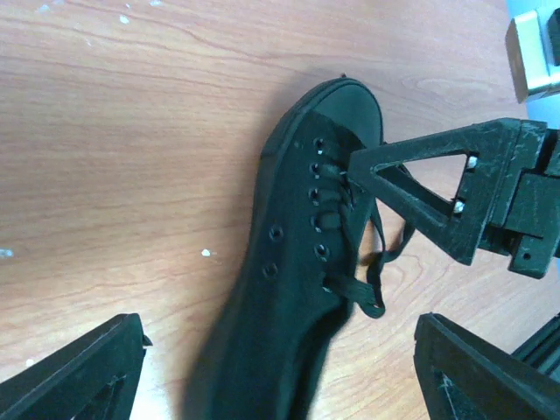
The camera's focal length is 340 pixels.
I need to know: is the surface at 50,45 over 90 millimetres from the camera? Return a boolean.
true
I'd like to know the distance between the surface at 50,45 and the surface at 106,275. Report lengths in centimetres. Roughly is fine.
~12 centimetres
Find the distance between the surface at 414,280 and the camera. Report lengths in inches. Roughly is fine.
~12 inches
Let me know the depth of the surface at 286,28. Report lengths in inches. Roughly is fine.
~10 inches
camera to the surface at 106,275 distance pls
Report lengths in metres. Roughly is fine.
~0.17 metres
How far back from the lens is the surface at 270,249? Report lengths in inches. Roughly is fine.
~7 inches
